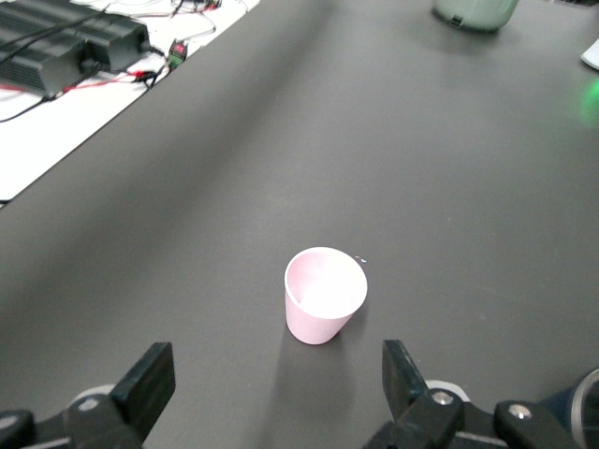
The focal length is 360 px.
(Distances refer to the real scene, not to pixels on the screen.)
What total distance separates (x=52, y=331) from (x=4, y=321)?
1.86 inches

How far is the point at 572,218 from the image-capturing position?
1.859ft

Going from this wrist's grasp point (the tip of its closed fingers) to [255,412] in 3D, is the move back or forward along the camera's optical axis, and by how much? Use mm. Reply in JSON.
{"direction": "forward", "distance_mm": 160}

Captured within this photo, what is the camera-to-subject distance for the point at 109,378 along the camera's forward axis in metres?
0.325

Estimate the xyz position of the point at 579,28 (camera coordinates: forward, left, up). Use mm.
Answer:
(1247, -958, 691)

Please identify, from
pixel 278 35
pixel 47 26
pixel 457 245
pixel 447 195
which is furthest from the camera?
pixel 278 35

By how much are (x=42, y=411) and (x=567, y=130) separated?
96.6 centimetres

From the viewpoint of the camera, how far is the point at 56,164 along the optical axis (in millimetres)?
488

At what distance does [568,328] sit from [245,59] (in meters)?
0.729

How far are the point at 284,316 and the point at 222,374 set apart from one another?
8.7 cm

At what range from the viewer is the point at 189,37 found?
2.610 feet

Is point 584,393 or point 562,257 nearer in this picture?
point 584,393

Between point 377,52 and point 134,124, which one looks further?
point 377,52

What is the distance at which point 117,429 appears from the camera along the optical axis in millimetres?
88

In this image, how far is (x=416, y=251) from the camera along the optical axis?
1.568 feet

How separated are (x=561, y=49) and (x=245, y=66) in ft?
3.234

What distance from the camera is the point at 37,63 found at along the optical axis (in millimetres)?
550

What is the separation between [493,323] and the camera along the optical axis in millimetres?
420

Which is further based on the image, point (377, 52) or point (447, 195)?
point (377, 52)

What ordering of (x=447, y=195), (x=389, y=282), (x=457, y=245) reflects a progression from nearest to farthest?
(x=389, y=282)
(x=457, y=245)
(x=447, y=195)

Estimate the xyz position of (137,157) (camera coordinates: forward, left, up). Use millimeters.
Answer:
(520, 239, 102)

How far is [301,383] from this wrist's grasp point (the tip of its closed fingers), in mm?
202

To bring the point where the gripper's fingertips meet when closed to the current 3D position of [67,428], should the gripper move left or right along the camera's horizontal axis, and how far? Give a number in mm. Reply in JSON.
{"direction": "left", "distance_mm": 52}

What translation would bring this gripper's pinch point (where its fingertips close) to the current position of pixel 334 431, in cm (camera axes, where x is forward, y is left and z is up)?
(15.8, -3.9, -12.0)

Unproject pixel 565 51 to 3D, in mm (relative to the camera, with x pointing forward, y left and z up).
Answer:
(1074, -786, 527)

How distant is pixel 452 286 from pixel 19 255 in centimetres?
50.0

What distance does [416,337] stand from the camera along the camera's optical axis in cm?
39.5
